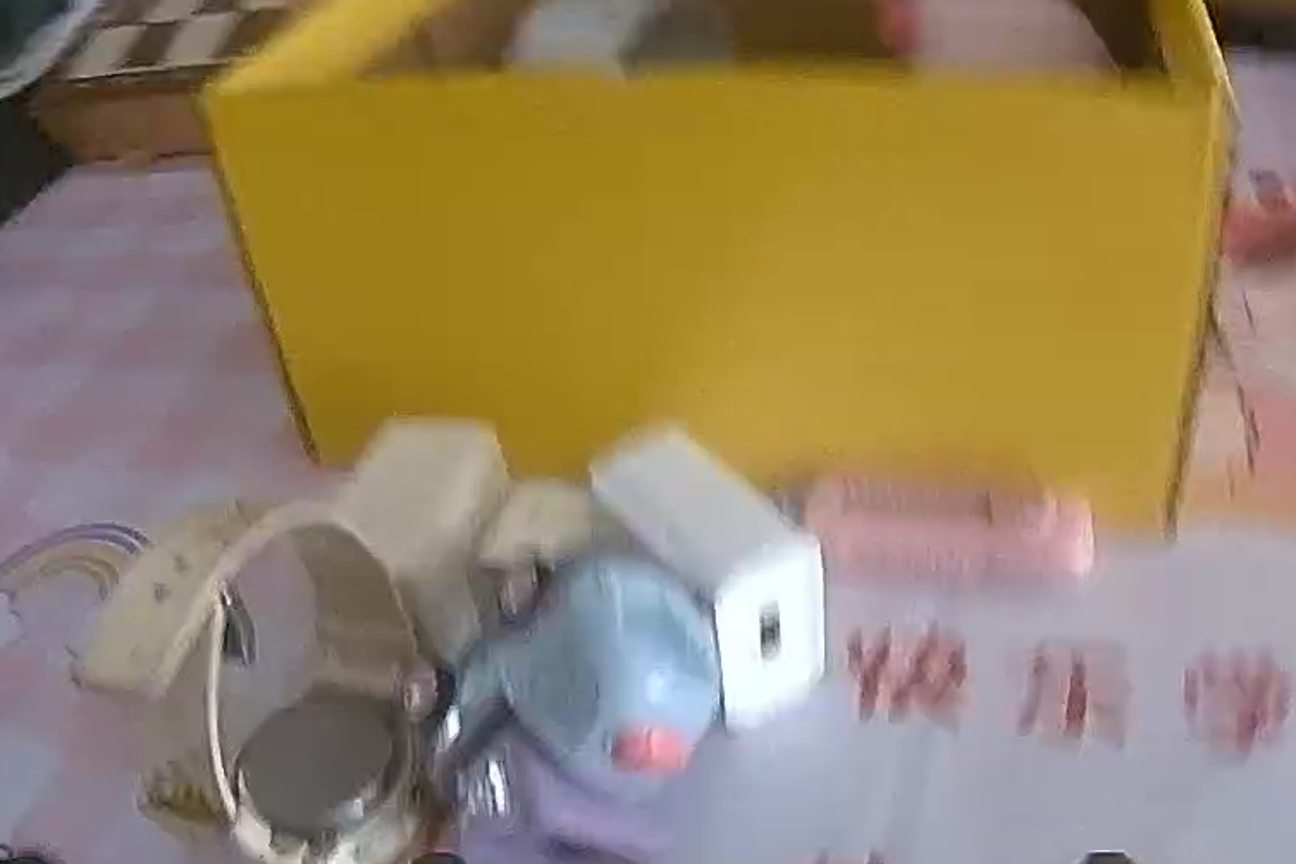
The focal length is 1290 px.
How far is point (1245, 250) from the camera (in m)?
0.418
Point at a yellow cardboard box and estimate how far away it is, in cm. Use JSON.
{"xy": [811, 252], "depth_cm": 27.7}
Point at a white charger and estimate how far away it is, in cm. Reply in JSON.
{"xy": [668, 493], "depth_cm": 27.3}
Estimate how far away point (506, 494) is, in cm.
30.4
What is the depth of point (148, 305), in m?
0.445
